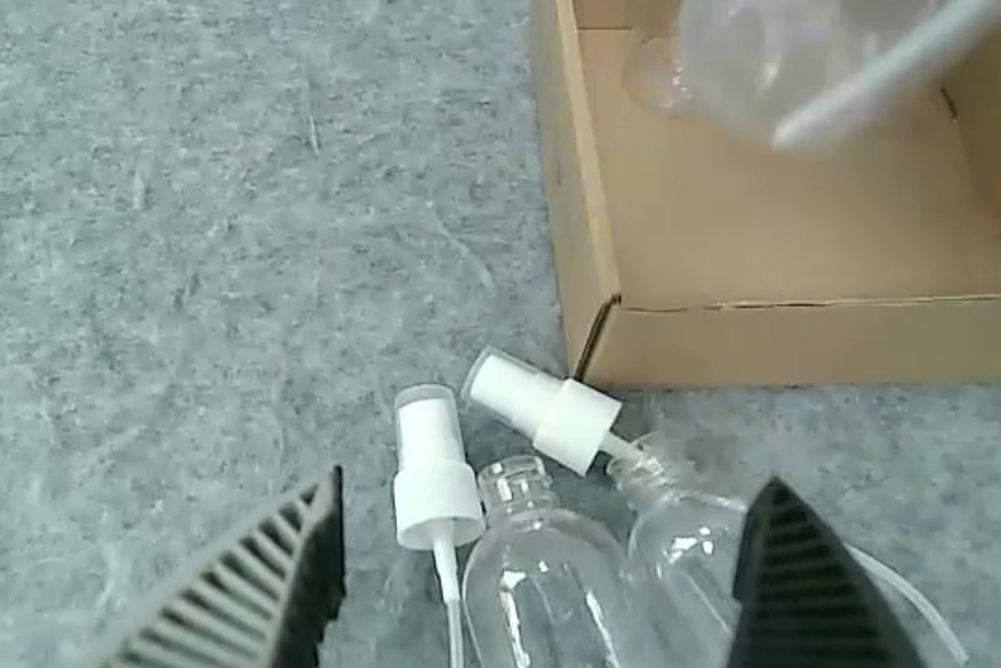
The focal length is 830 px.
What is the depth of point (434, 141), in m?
0.294
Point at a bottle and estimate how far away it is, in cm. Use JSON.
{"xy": [573, 659], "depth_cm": 21.5}
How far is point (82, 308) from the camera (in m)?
0.262
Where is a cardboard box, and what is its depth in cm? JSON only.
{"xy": [722, 260], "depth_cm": 27.1}
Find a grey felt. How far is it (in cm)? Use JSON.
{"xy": [193, 167], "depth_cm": 28.9}
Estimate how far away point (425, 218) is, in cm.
27.9
